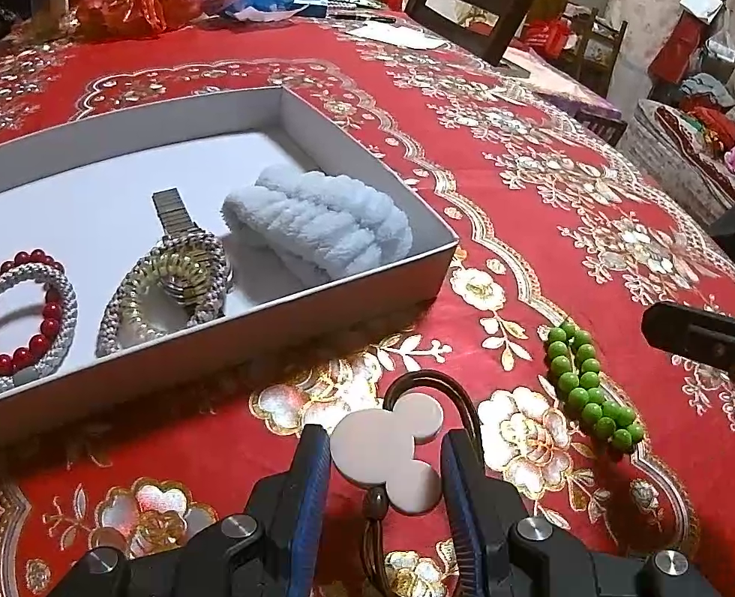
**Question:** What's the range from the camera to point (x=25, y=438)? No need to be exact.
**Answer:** approx. 14 cm

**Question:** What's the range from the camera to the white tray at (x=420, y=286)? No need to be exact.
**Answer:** approx. 21 cm

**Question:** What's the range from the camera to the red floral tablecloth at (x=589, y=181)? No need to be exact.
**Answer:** approx. 38 cm

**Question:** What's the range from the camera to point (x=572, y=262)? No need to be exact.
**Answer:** approx. 28 cm

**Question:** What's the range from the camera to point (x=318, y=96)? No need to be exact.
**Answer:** approx. 41 cm

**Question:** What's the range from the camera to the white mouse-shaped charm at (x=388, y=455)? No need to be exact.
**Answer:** approx. 12 cm

